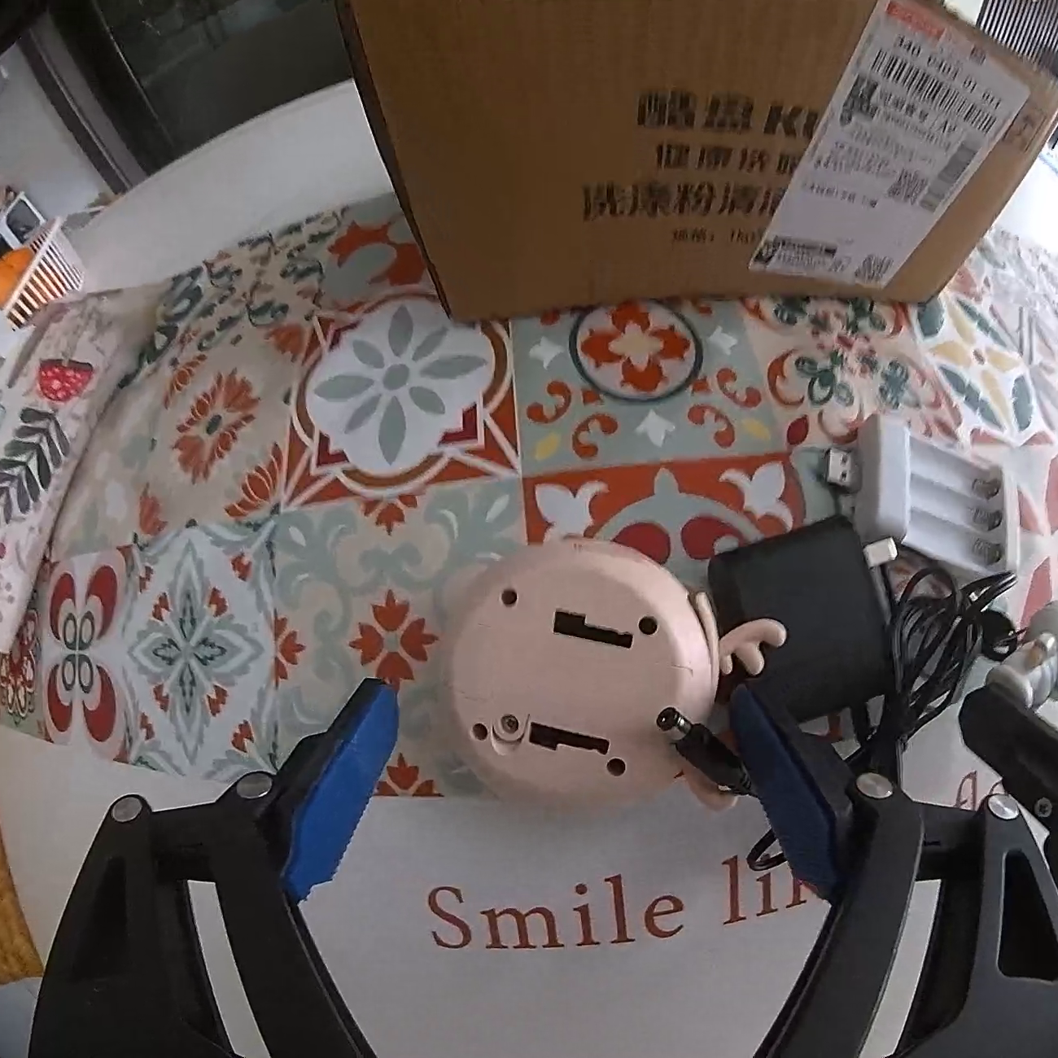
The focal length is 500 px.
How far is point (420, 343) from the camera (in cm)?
18.2
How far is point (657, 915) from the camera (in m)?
0.125
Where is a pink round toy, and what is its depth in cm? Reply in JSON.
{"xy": [570, 640], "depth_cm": 11.4}
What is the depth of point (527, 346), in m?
0.178
